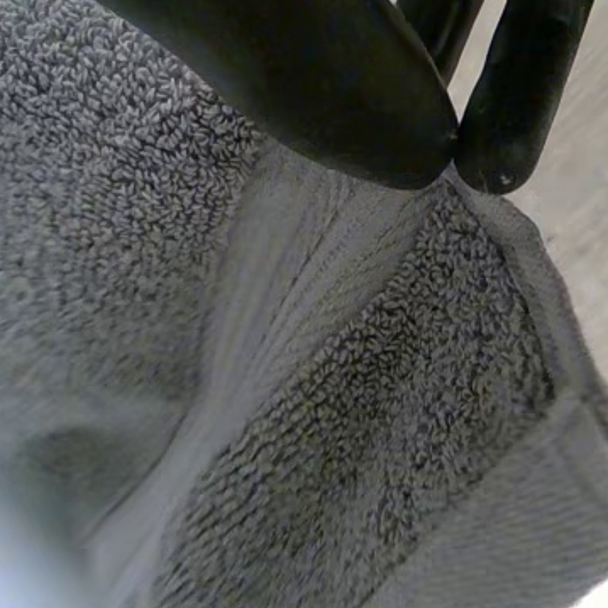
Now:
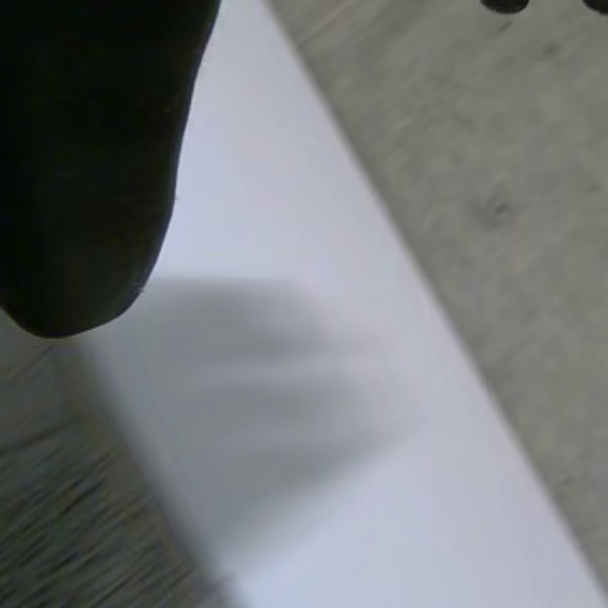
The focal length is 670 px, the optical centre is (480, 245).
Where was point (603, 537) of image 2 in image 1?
out of view
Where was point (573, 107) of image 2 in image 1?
[604, 289]
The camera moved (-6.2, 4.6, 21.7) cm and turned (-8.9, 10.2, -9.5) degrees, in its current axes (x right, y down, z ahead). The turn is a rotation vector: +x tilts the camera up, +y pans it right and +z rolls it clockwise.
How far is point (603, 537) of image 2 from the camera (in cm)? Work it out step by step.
Match in image 1: out of view, so can't triangulate
Estimated depth ≈ 45.0 cm
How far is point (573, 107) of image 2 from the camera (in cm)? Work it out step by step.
Match in image 1: (604, 289)
Lens distortion: small
With the camera's turn undone = (604, 289) rotated by (8.9, -10.2, 9.5) degrees = (483, 195)
Parallax in x = 483 - 573 = -90 px
Pixels from centre = 483 - 480 = 3 px
Depth = (focal length * move right - pixels from centre * move ahead) / parallax = (670 * (-6.2) - 3 * 21.7) / (-90) = (-4154 - 65.1) / (-90) = -4219.1 / (-90) = 46.9 cm
